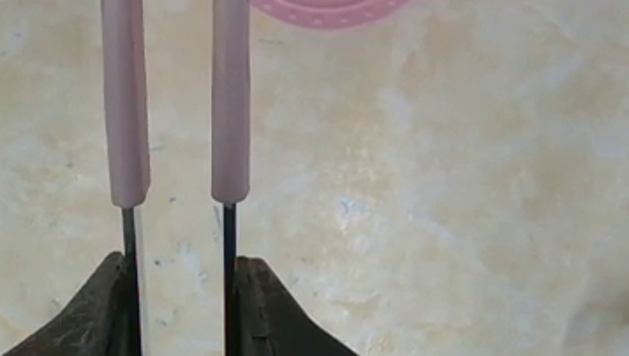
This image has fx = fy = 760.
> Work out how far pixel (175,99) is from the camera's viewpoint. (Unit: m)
0.386
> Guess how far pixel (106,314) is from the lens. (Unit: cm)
10.5
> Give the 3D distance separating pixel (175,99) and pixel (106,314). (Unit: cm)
29.0
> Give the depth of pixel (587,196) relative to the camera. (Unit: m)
0.426
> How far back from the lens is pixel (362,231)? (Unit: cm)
41.4
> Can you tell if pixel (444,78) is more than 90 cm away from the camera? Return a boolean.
False
